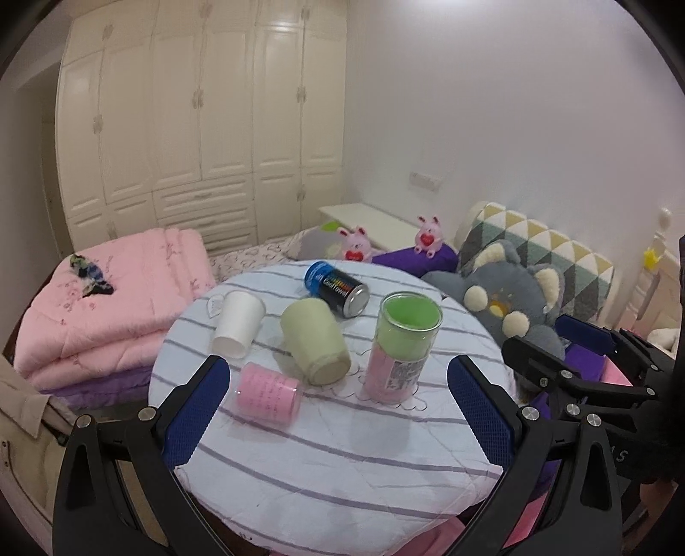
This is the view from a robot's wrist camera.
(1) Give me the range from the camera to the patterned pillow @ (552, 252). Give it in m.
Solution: The depth is 0.726 m.
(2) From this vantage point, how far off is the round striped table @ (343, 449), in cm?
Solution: I'd estimate 24.7 cm.
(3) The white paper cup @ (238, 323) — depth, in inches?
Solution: About 13.8 in.
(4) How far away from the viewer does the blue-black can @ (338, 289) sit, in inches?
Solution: I'd say 17.1 in.
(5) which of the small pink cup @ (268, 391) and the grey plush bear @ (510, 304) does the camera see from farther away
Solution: I think the grey plush bear.
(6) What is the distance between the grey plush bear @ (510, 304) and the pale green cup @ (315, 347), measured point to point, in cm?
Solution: 73.2 cm
